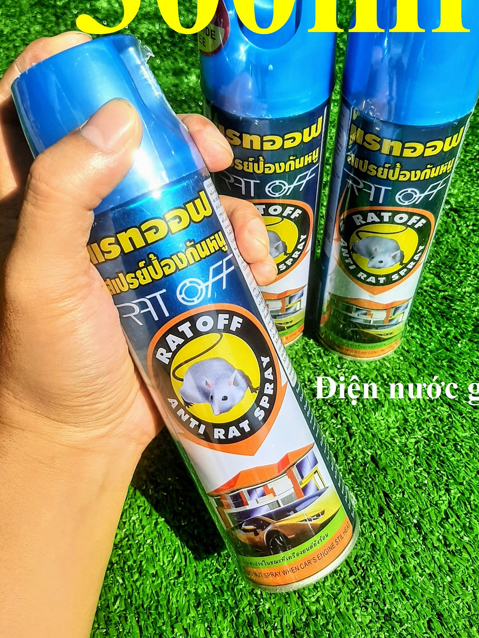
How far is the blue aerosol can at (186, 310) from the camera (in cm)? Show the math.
Endpoints: (63, 51), (323, 576)
Physical size ≈ 22.9 cm
Apparent size = √((323 − 63)² + (576 − 51)²) = 586 px
Focal length ≈ 580 px
Distance = focal length × physical size ÷ apparent size = 580 × 22.9 ÷ 586 = 22.7 cm
